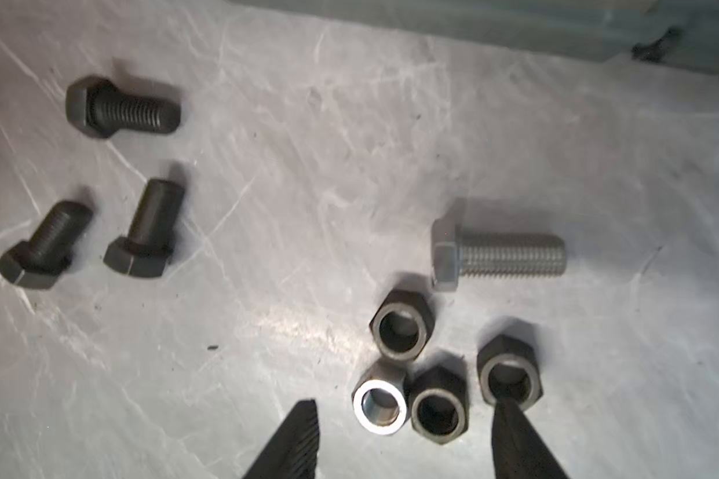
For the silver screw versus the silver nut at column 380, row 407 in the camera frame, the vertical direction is up.
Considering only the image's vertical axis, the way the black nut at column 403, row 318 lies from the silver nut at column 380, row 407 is up.
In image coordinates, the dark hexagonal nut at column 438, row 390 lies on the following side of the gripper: right.
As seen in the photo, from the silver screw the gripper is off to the left.
